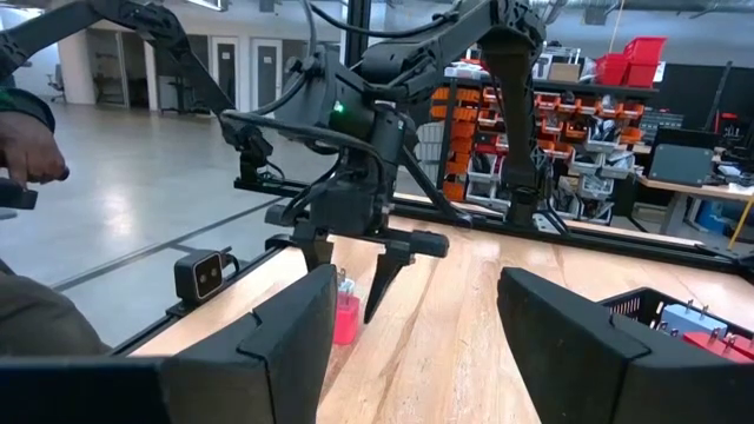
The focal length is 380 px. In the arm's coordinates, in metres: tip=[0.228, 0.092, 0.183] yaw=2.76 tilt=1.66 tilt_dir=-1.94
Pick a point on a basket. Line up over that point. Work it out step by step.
Basket: at (640, 304)
Spot straight below the gripper: below the picture
Offset right in the picture ≈ 0.304 m
Offset up in the picture ≈ 0.294 m
Picture right, in the arm's axes = (cos(yaw), sin(yaw)) = (cos(2.76), sin(2.76)) = (-0.928, 0.372)
Picture up, in the arm's axes = (-sin(yaw), cos(yaw)) = (-0.372, -0.928)
Move = offset right * picture right + offset up * picture up = 0.304 * (-0.928, 0.372) + 0.294 * (-0.372, -0.928) = (-0.391, -0.160) m
Target = tip + move = (0.228, 0.092) + (-0.391, -0.160) = (-0.163, -0.068) m
Length of the move = sqrt((-0.391)^2 + (-0.160)^2) = 0.422 m
Lined up to begin with (within 0.02 m)? 0.422 >= 0.02, so no
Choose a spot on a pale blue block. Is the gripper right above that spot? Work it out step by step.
Pale blue block: at (689, 322)
Spot straight below the gripper: below the picture
Offset right in the picture ≈ 0.309 m
Offset up in the picture ≈ 0.233 m
Picture right, in the arm's axes = (cos(yaw), sin(yaw)) = (cos(2.76), sin(2.76)) = (-0.928, 0.372)
Picture up, in the arm's axes = (-sin(yaw), cos(yaw)) = (-0.372, -0.928)
Move = offset right * picture right + offset up * picture up = 0.309 * (-0.928, 0.372) + 0.233 * (-0.372, -0.928) = (-0.373, -0.101) m
Target = tip + move = (0.228, 0.092) + (-0.373, -0.101) = (-0.145, -0.009) m
Length of the move = sqrt((-0.373)^2 + (-0.101)^2) = 0.386 m
Lined up (within 0.02 m)? 0.386 >= 0.02, so no
